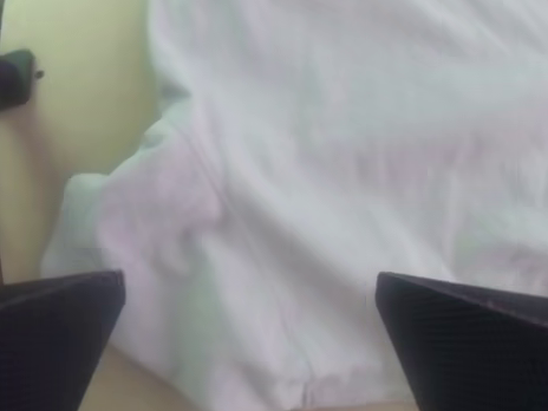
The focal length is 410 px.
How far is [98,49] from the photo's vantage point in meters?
0.255

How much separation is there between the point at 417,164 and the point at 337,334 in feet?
0.377

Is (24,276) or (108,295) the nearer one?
(108,295)

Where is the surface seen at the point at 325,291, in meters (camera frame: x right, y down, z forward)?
(0.030, 0.050, 0.231)

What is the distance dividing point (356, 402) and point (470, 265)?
0.380 feet

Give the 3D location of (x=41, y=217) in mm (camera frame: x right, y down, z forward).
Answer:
(-161, 11, 250)

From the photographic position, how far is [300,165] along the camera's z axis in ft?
0.794

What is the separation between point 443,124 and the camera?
241 mm

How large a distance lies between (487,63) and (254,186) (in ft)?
0.607

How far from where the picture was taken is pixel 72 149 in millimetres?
252

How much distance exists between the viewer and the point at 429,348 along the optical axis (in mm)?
83

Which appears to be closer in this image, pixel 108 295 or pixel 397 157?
pixel 108 295

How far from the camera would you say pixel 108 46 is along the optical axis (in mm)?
255

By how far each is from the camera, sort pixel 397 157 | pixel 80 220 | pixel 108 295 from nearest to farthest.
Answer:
pixel 108 295, pixel 80 220, pixel 397 157

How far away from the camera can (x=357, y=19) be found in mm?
247

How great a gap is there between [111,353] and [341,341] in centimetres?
15.0

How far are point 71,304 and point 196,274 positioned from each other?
0.138 metres

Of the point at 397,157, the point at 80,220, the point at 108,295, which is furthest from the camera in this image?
the point at 397,157

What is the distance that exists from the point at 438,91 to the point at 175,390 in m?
0.261

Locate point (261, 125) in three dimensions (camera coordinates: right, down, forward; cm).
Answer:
(-0.8, -4.9, 24.8)

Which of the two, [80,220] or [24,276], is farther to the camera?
[24,276]

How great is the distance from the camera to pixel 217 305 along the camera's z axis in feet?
0.685

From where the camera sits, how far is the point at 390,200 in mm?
244
